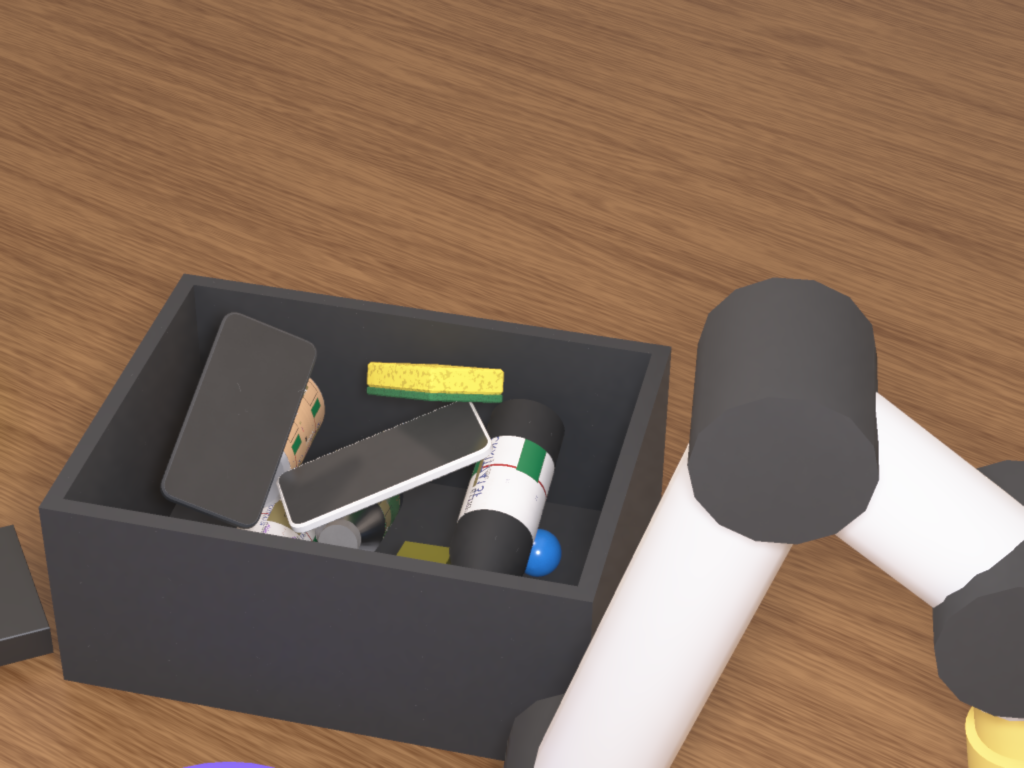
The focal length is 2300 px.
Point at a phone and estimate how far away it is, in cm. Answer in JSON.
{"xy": [239, 421], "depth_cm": 172.7}
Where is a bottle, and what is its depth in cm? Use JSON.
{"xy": [508, 489], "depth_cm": 173.3}
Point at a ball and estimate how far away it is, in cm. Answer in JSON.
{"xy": [544, 554], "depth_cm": 179.6}
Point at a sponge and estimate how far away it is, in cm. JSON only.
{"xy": [435, 382], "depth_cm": 170.5}
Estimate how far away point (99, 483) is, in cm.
169.9
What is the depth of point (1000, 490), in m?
1.310
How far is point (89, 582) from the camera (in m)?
1.656
